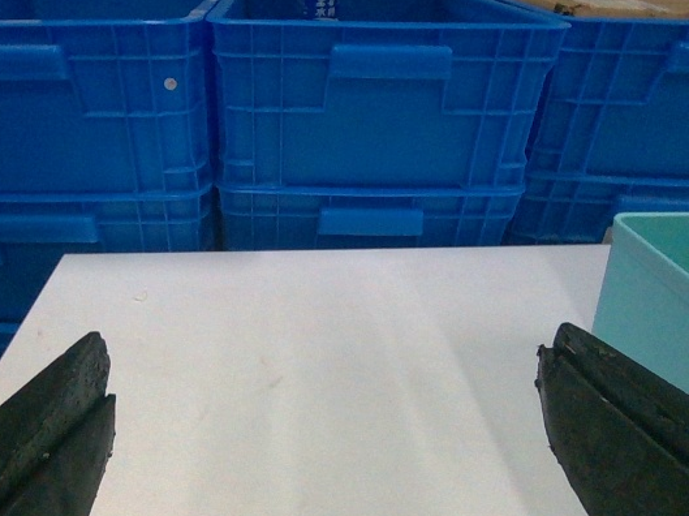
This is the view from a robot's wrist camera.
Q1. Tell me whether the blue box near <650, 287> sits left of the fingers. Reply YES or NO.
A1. NO

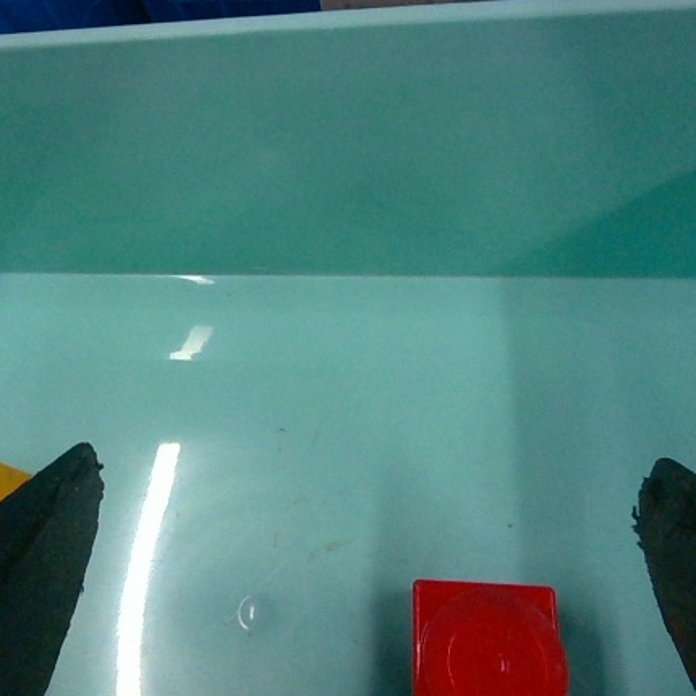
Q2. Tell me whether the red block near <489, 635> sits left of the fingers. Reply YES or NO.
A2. NO

